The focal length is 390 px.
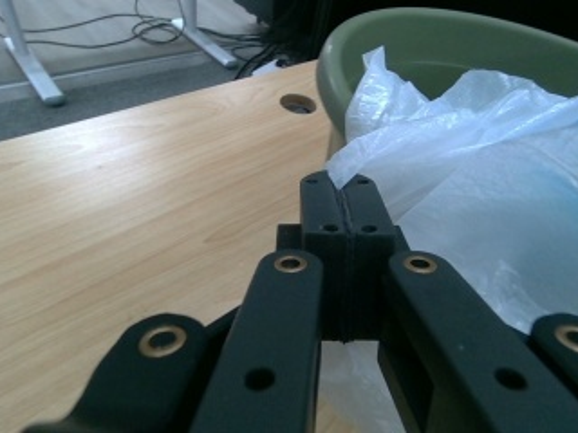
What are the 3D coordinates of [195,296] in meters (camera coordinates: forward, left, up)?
(0.298, 0.069, -0.060)

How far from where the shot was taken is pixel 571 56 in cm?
23.4

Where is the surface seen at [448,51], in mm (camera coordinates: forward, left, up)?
(247, -104, 107)

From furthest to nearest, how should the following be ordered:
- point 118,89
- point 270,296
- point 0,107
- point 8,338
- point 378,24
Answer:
point 118,89 → point 0,107 → point 8,338 → point 378,24 → point 270,296

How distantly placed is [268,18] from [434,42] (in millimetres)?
1842

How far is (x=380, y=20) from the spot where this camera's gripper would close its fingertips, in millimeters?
150

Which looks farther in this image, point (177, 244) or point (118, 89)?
point (118, 89)

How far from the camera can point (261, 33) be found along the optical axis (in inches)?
82.69

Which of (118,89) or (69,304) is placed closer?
(69,304)

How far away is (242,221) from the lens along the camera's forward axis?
358mm

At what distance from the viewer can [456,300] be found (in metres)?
0.07

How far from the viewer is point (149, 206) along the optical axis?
1.162ft

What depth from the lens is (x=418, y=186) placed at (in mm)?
134

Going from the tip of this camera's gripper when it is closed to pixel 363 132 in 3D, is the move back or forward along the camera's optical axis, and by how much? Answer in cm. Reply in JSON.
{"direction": "forward", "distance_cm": 3.3}

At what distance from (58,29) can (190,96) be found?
5.809 feet

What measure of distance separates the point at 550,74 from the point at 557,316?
244 mm

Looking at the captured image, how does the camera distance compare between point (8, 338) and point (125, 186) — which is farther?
point (125, 186)

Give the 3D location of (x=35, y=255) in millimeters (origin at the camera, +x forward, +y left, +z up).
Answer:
(304, 191, -29)

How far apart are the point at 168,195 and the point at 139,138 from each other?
0.09 metres

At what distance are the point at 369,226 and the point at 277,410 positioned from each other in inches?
1.99

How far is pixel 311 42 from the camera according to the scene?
5.456 ft

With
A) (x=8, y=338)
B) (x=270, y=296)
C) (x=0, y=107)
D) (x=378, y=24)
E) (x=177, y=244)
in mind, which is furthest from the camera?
(x=0, y=107)

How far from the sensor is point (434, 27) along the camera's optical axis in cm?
23.6

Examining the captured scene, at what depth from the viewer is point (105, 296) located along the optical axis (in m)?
0.29

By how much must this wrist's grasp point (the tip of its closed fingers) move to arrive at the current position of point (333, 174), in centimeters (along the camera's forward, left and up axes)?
(1.9, -0.4, 0.9)

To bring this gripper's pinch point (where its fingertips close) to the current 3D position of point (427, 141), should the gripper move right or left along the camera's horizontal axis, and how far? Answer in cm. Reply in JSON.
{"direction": "right", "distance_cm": 3.9}
